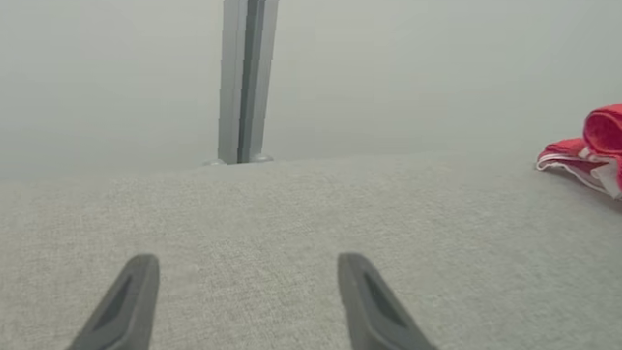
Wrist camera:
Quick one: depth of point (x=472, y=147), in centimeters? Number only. 79.9
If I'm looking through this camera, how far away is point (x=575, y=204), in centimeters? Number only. 32.7
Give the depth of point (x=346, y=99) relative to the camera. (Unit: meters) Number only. 0.660
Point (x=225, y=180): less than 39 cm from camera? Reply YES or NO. YES
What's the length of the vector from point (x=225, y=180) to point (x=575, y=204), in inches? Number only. 9.3
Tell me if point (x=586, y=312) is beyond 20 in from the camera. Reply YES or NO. NO
